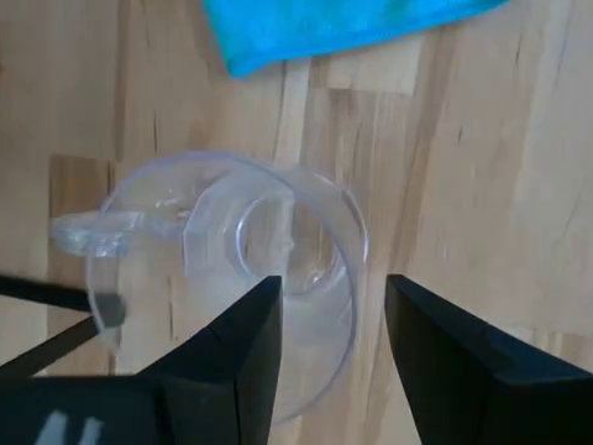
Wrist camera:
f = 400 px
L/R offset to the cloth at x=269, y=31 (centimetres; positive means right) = -2
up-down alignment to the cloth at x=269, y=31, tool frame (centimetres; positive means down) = -7
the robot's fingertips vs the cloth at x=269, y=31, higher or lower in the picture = lower
